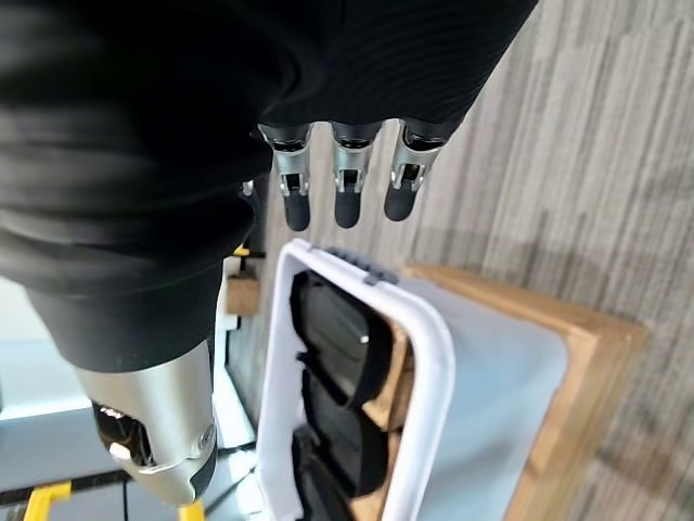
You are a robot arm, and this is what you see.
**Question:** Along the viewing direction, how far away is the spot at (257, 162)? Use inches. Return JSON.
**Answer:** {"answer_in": 2.5}

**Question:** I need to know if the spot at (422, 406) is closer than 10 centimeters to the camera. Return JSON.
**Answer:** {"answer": false}

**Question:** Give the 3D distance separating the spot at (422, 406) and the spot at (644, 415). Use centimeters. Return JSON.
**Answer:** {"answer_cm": 43.1}

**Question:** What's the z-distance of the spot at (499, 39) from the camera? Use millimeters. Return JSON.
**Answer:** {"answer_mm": 70}

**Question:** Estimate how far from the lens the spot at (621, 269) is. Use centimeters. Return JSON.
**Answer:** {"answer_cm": 48.9}

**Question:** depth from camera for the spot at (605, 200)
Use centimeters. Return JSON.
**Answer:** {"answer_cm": 50.2}

